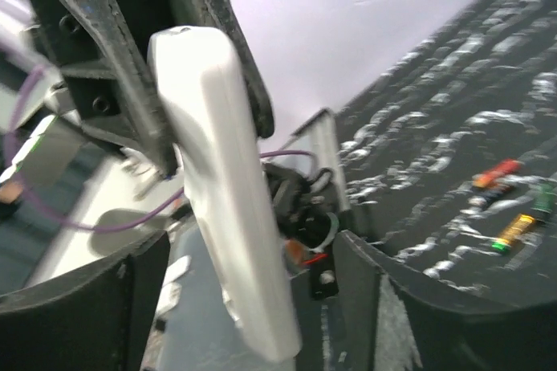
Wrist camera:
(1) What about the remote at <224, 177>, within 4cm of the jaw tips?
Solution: no
